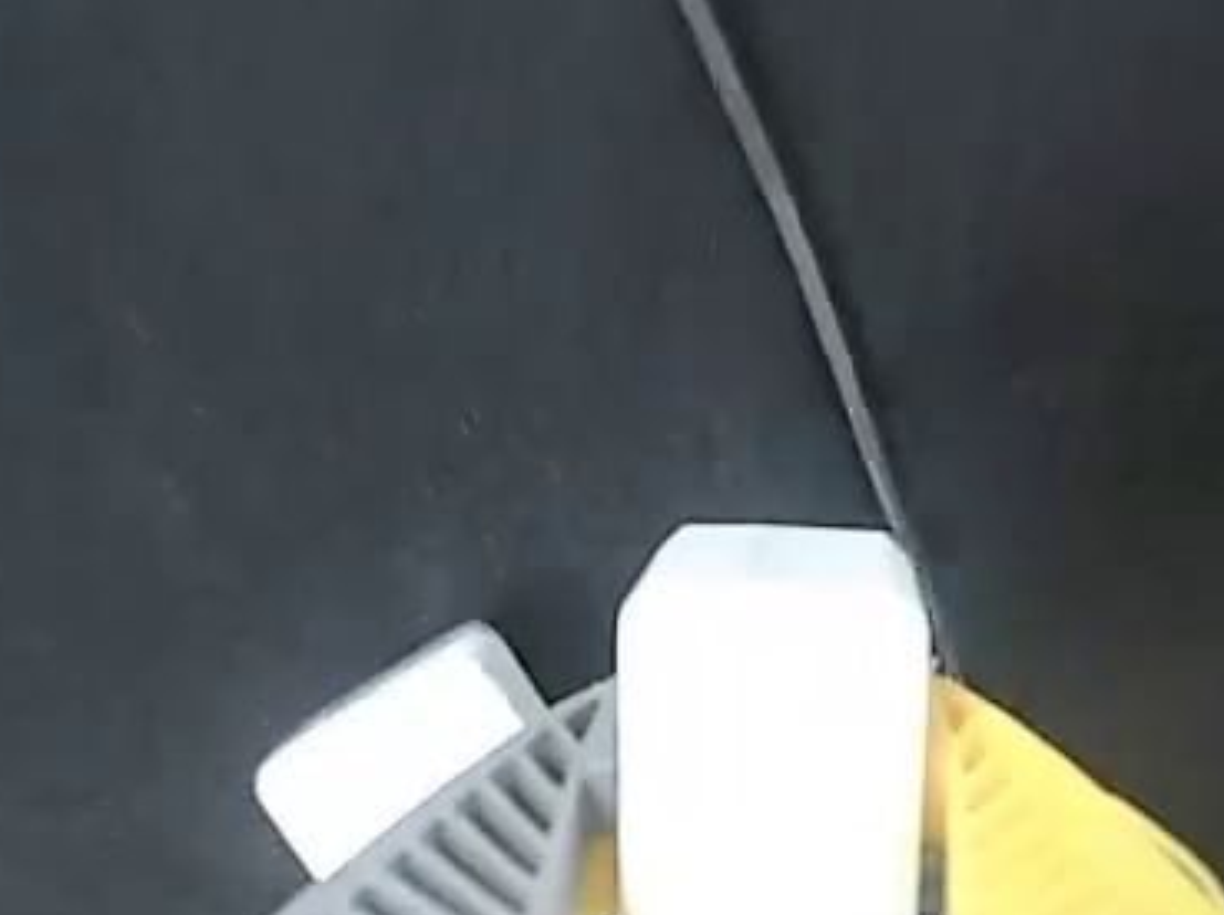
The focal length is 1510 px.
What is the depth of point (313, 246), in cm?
17.6
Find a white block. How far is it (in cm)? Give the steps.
Position in the image: (774, 644)
Opposite edges: (625, 905), (913, 905)
Apparent span = 913 - 625 = 288 px
Actual span ~ 2.2 cm
Depth = focal length * actual span / apparent span = 1510 * 2.2 / 288 = 11.5 cm
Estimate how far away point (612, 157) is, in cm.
17.6
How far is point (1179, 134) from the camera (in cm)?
17.8
